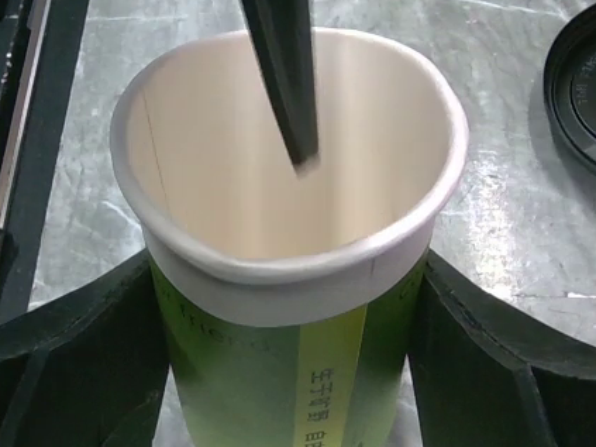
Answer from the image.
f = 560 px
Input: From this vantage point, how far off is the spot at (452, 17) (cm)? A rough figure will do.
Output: 25 cm
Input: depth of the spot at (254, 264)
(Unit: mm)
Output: 82 mm
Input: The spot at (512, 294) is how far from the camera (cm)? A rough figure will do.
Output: 22 cm
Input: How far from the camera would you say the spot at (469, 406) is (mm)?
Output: 81 mm
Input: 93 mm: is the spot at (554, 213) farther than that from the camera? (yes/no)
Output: yes
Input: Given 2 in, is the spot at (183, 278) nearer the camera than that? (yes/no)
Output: no
